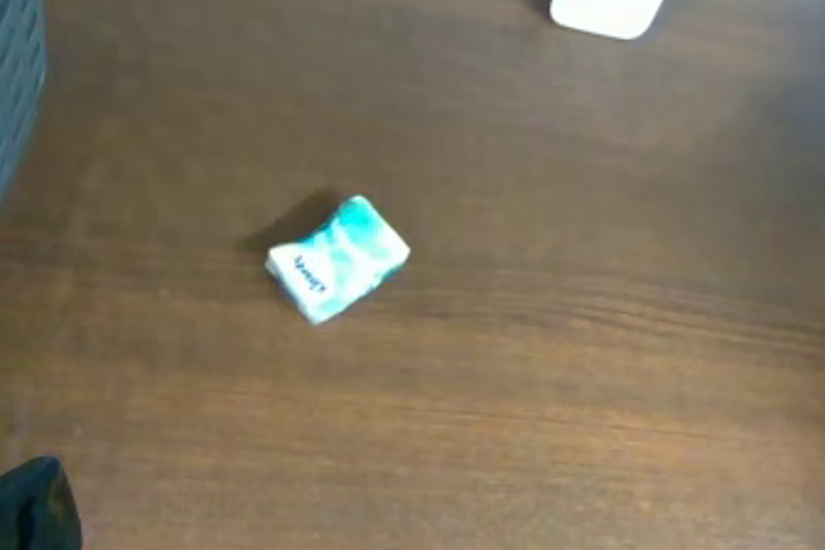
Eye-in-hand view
The physical length of the small teal packet comes to roughly 7.4 cm.
The small teal packet sits 48.5 cm from the camera.
To fit around the small teal packet, the fingers should spread 4.7 cm.
